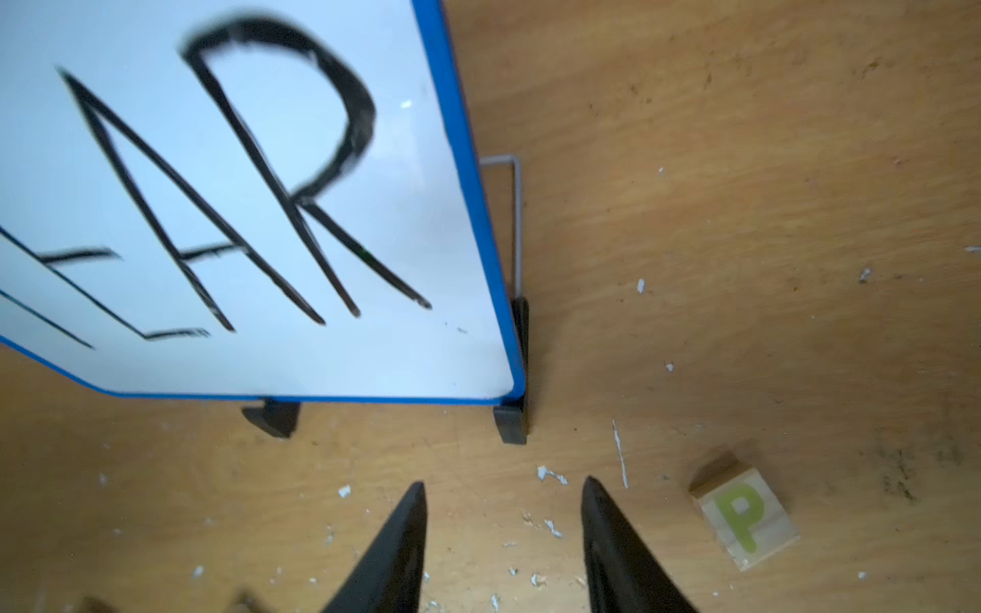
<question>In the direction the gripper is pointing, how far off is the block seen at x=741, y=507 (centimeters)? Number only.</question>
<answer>4.3</answer>
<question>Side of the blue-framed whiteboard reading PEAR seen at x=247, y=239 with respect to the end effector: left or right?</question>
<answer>left</answer>
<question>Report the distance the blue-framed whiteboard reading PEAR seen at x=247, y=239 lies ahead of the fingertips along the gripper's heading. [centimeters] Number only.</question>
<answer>5.8</answer>
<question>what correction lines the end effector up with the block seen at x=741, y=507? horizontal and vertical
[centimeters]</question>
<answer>11.7 to the right and 6.3 down</answer>
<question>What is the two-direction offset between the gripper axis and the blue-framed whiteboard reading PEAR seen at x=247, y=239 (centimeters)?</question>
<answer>9.0 to the left and 5.2 up</answer>
